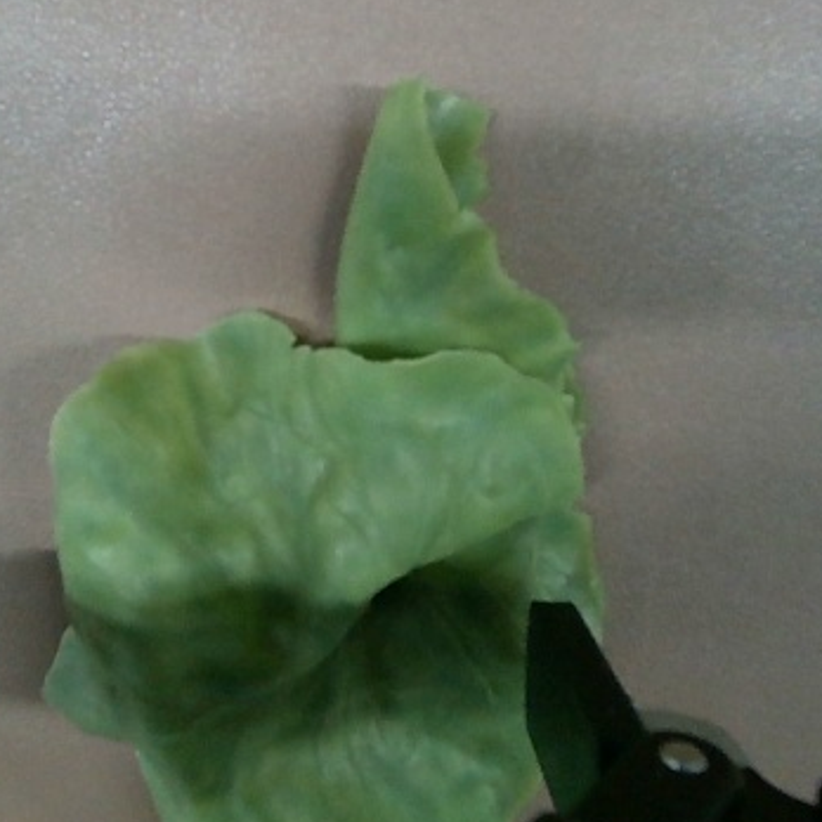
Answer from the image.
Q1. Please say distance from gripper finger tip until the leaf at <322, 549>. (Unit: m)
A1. 0.036

